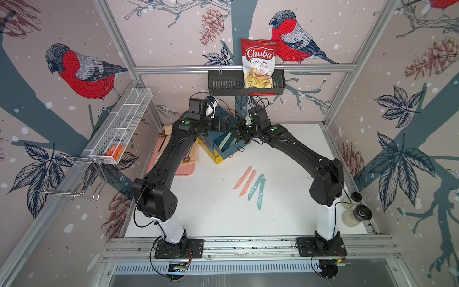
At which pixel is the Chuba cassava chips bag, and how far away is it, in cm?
(259, 56), 83.3 cm
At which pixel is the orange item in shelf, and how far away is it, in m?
(117, 154), 0.668 m
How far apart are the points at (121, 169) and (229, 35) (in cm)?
85.6
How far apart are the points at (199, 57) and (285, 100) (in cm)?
61.3
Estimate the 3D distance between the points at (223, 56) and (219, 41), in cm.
7.9
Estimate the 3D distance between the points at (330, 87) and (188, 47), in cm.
88.3
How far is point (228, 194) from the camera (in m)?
0.911
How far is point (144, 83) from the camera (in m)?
1.015
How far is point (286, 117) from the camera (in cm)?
124.4
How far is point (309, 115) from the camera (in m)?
1.243
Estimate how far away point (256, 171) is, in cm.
99.2
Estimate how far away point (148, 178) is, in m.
0.461
